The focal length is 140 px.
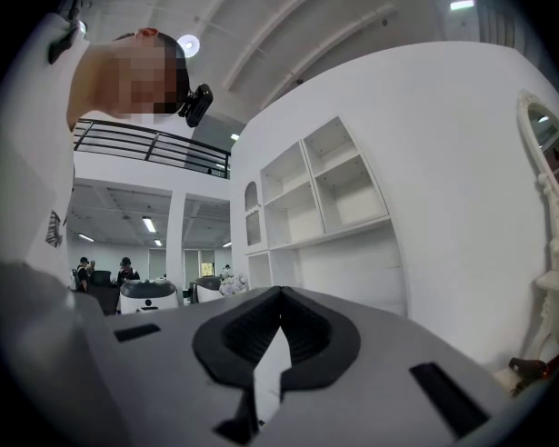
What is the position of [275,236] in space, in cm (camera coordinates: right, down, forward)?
(-2.6, 9.3, 96.0)

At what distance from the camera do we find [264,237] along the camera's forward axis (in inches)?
36.07

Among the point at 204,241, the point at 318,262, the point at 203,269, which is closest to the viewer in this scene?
the point at 318,262

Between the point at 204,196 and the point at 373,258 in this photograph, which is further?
the point at 204,196

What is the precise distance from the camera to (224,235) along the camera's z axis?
4.92 meters

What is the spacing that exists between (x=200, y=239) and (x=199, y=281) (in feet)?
13.92

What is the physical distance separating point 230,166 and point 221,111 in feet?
6.23

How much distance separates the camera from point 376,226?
592 millimetres

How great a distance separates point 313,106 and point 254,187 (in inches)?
39.50

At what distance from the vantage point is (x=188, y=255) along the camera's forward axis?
18.561 ft

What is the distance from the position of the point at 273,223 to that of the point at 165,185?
1932 mm

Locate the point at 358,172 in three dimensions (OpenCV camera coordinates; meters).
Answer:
(0.440, -0.287, 0.670)

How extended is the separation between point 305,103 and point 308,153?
931 millimetres

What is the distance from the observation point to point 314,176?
0.70 m

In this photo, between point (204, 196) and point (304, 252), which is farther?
point (204, 196)

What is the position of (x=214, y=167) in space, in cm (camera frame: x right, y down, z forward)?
(-136.3, -117.0, 262.0)

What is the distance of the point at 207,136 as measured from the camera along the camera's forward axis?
3647mm

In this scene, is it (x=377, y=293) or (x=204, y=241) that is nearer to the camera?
(x=377, y=293)

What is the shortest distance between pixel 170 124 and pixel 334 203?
12.121ft

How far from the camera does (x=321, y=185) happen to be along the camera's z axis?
2.394ft

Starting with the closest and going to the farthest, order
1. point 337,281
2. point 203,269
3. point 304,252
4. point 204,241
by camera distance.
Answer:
point 337,281 → point 304,252 → point 204,241 → point 203,269

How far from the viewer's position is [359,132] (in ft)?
2.46

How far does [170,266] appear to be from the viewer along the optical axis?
1540 mm
